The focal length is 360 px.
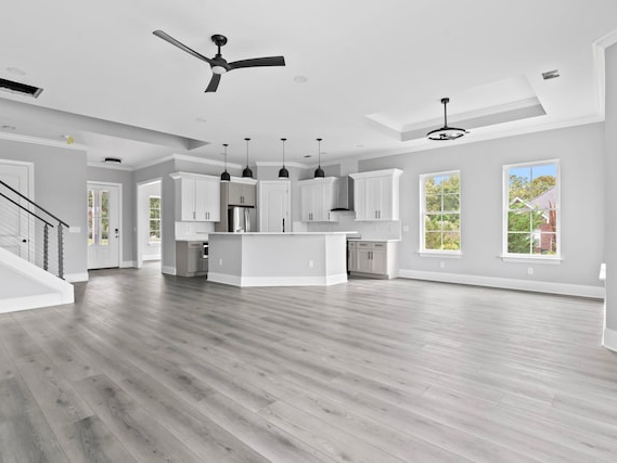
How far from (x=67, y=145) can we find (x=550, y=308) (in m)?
8.87

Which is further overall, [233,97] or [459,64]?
[233,97]

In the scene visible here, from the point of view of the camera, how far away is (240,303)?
514 centimetres

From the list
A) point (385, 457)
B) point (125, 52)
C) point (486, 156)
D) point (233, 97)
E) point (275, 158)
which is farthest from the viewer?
point (275, 158)

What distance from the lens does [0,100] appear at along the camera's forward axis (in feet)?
16.5

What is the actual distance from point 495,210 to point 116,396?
21.6 feet

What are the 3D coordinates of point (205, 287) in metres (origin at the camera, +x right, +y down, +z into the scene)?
(-1.88, 1.03, 6.47)

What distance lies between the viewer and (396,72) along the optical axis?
4.12 metres

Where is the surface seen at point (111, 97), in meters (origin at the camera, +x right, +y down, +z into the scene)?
(-2.61, -1.78, 4.68)

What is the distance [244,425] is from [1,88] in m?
5.08

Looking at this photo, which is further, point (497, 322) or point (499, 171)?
point (499, 171)

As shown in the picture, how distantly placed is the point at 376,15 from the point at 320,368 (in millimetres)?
2937

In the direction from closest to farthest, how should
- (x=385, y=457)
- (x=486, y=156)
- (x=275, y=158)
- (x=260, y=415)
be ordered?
(x=385, y=457) < (x=260, y=415) < (x=486, y=156) < (x=275, y=158)

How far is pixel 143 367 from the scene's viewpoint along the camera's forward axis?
2729 millimetres

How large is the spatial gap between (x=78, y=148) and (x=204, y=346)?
6.20 m

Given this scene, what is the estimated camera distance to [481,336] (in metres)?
3.56

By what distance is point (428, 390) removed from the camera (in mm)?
2370

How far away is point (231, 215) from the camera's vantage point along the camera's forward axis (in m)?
9.02

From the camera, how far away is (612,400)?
7.39 feet

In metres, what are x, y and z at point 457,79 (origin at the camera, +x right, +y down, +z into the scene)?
(1.77, -1.82, 4.32)

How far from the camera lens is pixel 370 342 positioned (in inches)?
133

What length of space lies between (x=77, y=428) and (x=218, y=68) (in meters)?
3.02

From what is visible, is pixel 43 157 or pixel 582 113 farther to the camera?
pixel 43 157
